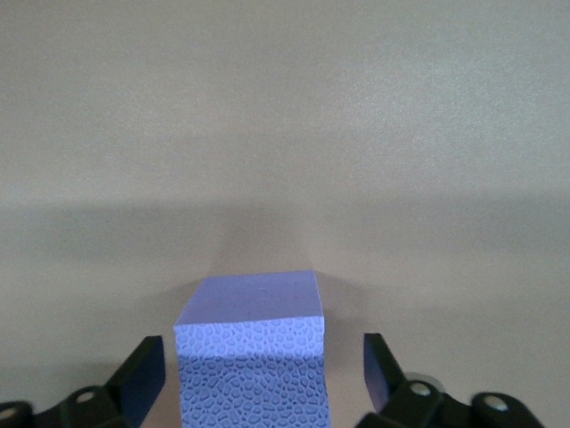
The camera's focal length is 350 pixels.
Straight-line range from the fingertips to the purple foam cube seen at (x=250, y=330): 39 mm.
